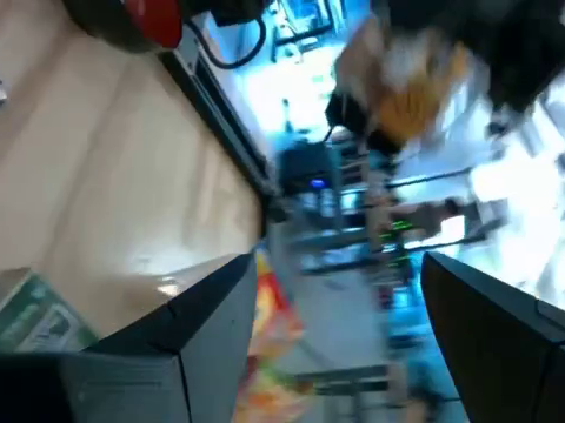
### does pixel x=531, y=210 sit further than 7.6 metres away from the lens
No.

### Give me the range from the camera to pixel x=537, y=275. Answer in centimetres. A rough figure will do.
330 centimetres.

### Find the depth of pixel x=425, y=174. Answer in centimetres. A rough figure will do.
376 centimetres.

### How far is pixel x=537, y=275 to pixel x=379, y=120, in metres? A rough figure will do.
3.94 metres.

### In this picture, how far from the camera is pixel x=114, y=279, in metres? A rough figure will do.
0.34 metres.

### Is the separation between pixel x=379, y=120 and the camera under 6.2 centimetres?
No.

